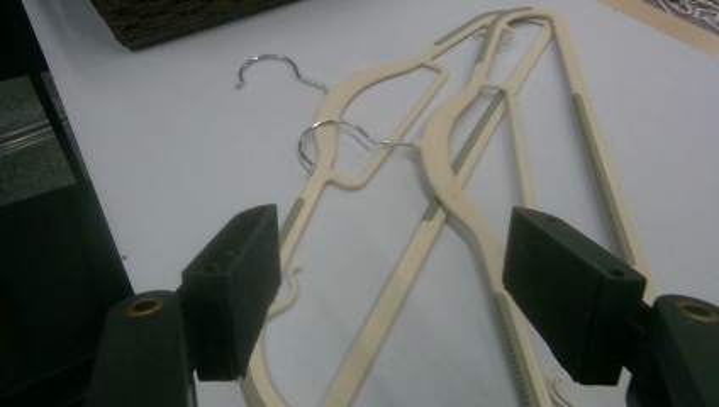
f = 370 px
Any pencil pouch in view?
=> no
Do you have the tabletop in sight?
=> yes
